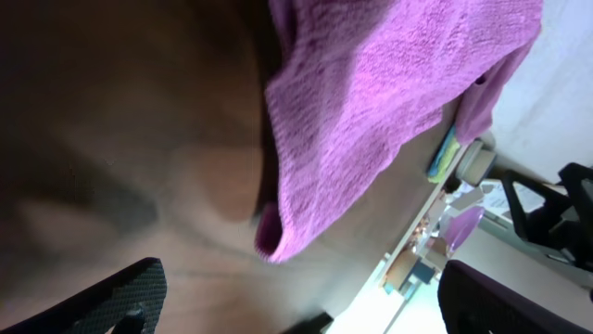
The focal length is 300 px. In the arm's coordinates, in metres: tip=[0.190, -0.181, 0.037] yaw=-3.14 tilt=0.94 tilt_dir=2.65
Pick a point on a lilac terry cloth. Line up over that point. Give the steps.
Lilac terry cloth: at (385, 57)
Going straight down, the gripper lands at: (190, 185)
Offset right in the image ≈ 0.099 m
Offset up in the image ≈ 0.023 m
Image right, in the arm's axes = (cos(yaw), sin(yaw)) = (cos(-3.14), sin(-3.14)) = (-1.000, -0.002)
Image up, in the arm's axes = (-sin(yaw), cos(yaw)) = (0.002, -1.000)
Move = offset right × image right + offset up × image up = 0.099 × (-1.000, -0.002) + 0.023 × (0.002, -1.000) = (-0.099, -0.023) m
Target = tip + move = (0.190, -0.181) + (-0.099, -0.023) = (0.091, -0.204) m
Distance to move = √((-0.099)² + (-0.023)²) = 0.102 m
Lined up to begin with (within 0.02 m)? 0.102 ≥ 0.02, so no
